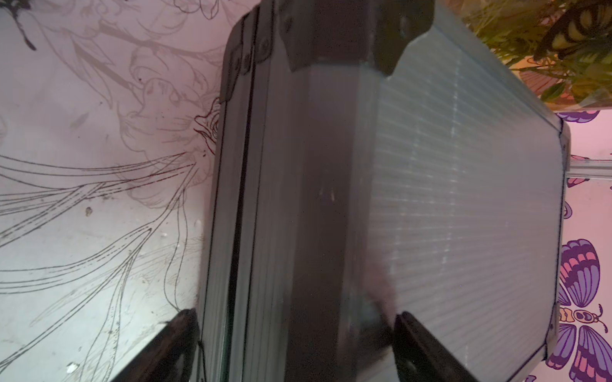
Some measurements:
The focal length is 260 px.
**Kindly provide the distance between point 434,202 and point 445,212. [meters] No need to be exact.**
0.01 m

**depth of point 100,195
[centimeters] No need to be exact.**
12 cm

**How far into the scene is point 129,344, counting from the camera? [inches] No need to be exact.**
5 in

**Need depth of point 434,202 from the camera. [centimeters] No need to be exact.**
12 cm

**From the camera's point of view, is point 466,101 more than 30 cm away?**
nope

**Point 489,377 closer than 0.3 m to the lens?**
yep

